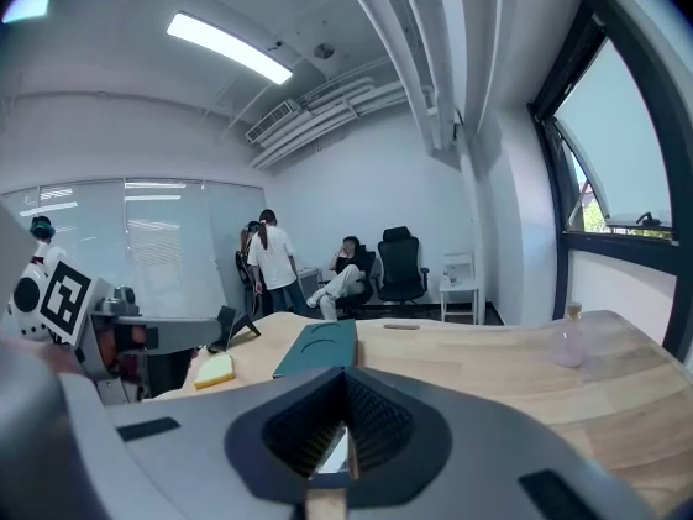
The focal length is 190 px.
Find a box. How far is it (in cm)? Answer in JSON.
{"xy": [320, 345], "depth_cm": 41.2}
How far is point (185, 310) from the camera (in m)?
2.05
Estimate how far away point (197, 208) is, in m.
2.19
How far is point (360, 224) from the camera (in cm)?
262.8
